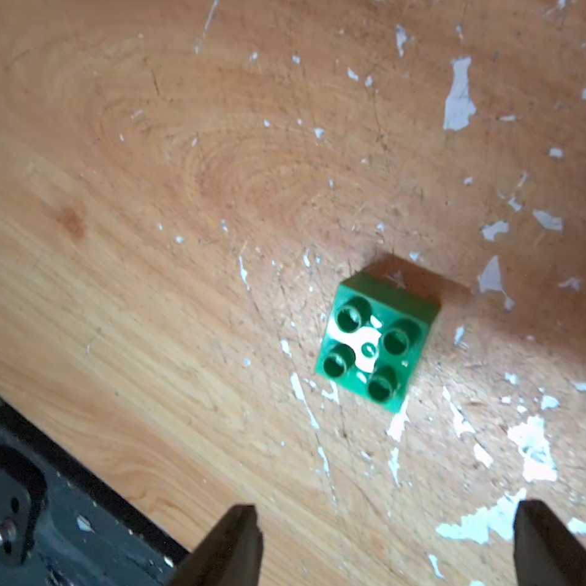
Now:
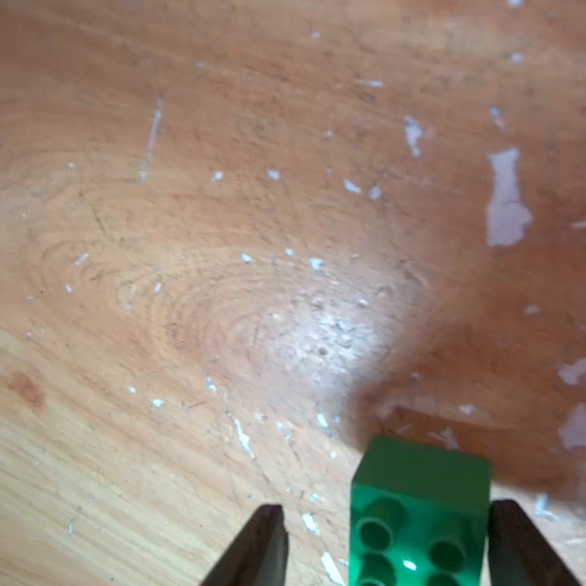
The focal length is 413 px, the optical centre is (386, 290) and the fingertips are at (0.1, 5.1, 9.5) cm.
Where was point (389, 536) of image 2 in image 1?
[358, 323]
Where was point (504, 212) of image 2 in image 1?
[457, 104]
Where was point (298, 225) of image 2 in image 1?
[309, 101]
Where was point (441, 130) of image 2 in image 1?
[421, 38]
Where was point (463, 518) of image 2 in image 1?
[410, 322]
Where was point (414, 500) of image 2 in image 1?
[378, 303]
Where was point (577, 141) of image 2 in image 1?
[511, 56]
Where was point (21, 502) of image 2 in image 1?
[49, 323]
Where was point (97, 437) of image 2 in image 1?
[124, 267]
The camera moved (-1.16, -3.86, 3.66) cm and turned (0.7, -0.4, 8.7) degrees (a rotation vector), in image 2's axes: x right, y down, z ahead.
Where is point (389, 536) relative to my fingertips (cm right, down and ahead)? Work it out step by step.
In image 1: (358, 323)
Lens distortion: small
Corrected for the turn = (358, 323) rotated by (-0.7, 0.4, -8.7) degrees = (367, 332)
Shift in y = 332 - 536 = -204 px
Pixels from centre = 332 - 290 = 42 px
Depth = (focal length * move down - pixels from centre * move ahead) / shift = (413 * (-3.86) - 42 * 3.66) / (-204) = (-1594.18 - 153.72) / (-204) = -1747.9 / (-204) = 8.6 cm
Right of the camera ≈ 0.1 cm
Down from the camera ≈ 4.7 cm
From the fingertips = (right, down, depth) - fingertips = (0.1, 4.7, 8.6) - (0.1, 5.1, 9.5) = (0.0, -0.4, -0.9) cm
Between the fingers? yes
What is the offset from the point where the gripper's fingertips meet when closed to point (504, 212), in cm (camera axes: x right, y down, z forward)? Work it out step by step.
In image 1: (457, 104)
Lens distortion: small, but non-square pixels can throw off triangulation
Depth by eye ≈ 9.1 cm
Right of the camera = (x - centre x) * depth / focal length = (504 - 386) * 9.1 / 413 = 2.6 cm
Down from the camera = (y - centre y) * depth / focal length = (212 - 290) * 9.1 / 413 = -1.7 cm
From the fingertips = (right, down, depth) - fingertips = (2.6, -1.7, 9.1) - (0.1, 5.1, 9.5) = (2.5, -6.8, -0.4) cm
Between the fingers? no
